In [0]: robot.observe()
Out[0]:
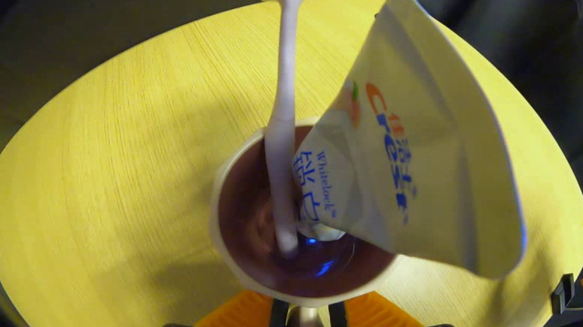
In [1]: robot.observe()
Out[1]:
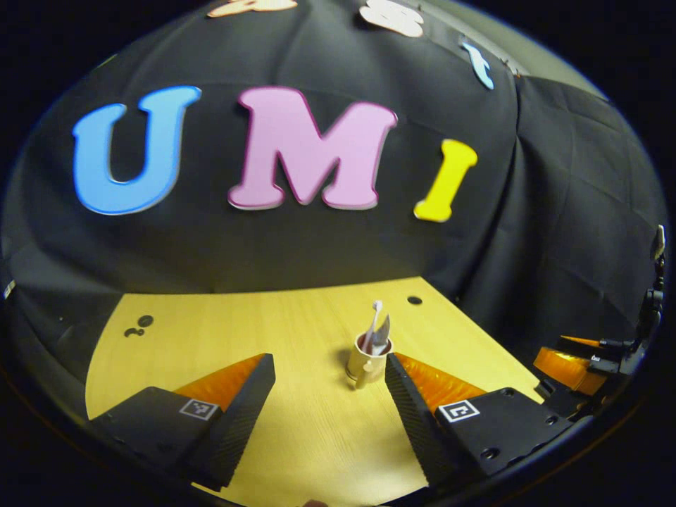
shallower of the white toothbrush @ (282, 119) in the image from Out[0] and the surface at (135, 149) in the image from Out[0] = The white toothbrush @ (282, 119) in the image from Out[0]
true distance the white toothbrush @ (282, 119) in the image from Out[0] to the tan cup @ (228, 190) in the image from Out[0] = 41 mm
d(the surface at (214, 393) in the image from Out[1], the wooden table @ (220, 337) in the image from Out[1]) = 504 mm
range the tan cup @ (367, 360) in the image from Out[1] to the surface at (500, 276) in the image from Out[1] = 806 mm
